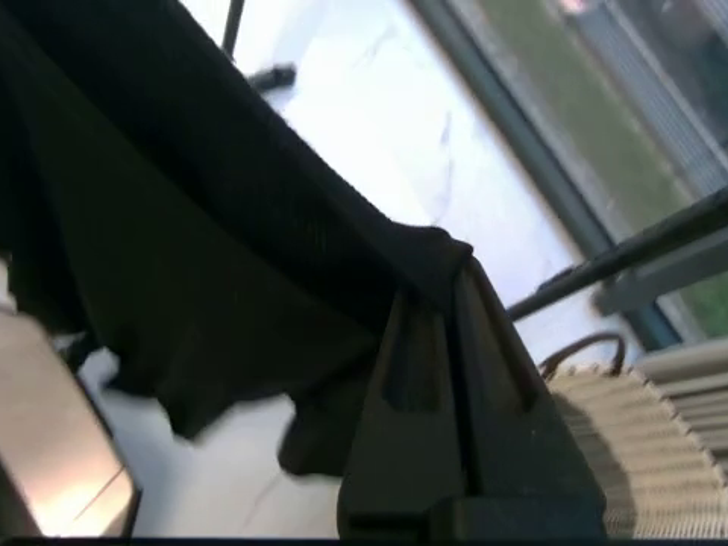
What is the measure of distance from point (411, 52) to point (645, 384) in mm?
1115

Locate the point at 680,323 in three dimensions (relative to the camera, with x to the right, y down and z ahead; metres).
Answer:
(0.879, 0.141, 1.293)

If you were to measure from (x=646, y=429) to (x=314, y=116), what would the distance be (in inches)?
37.61

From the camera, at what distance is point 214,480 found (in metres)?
0.835

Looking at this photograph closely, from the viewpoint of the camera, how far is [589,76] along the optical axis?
1.234m

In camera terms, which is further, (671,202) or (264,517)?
(671,202)

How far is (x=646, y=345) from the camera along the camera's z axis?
4.328ft

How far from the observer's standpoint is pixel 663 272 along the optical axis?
114.1 cm

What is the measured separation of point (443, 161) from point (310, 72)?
0.408 m

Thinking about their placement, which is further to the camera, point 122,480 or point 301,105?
point 301,105

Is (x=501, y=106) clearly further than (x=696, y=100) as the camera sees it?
Yes

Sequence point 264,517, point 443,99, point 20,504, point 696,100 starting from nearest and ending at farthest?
1. point 20,504
2. point 264,517
3. point 696,100
4. point 443,99

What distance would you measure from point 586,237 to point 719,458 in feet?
2.073

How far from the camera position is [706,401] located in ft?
3.413

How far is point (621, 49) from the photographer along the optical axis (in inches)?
45.23

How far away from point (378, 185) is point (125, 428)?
72.9 cm

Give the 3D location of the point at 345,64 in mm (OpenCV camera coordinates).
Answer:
(-47, -548, 1291)

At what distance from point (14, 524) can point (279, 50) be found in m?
1.079

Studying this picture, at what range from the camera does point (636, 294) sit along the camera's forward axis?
1207 mm

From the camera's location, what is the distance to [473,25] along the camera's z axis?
4.661 feet

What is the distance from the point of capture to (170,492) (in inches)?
31.81

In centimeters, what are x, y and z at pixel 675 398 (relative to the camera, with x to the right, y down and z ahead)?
(73.7, 29.6, 109.9)

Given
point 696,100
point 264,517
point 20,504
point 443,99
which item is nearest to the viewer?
point 20,504
